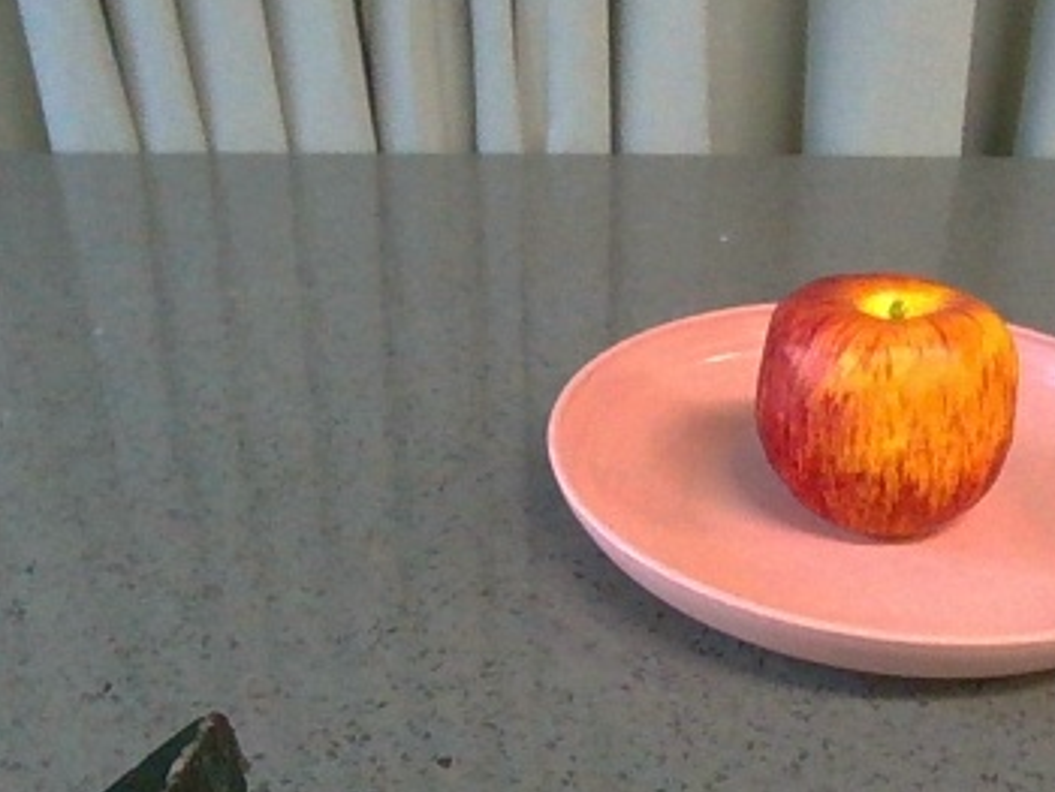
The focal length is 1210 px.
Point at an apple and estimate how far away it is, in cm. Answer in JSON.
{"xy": [884, 383], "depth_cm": 30.2}
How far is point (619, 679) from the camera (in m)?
0.29
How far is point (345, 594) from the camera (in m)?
0.32
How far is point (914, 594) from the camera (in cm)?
31.5
